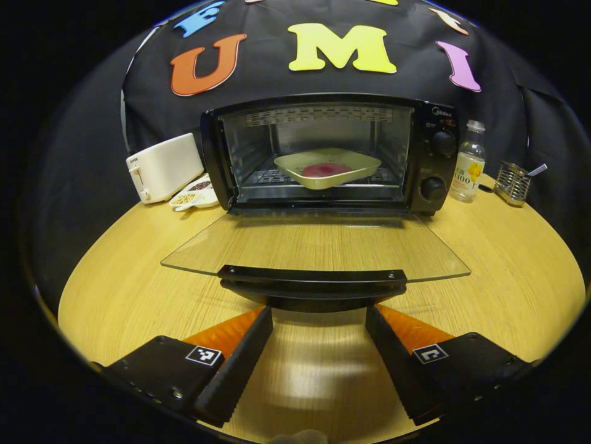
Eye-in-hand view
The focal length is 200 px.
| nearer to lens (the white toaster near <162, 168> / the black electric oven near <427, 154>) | black electric oven |
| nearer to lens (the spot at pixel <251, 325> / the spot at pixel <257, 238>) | spot at pixel <251, 325> |
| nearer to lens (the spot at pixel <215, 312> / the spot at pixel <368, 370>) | spot at pixel <368, 370> |
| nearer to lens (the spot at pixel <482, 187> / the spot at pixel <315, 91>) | spot at pixel <482, 187> |
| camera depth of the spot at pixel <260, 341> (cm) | 10.9 |
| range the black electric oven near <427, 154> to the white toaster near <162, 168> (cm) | 51.8 |
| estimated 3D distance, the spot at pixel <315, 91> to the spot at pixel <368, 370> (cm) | 65.5 |
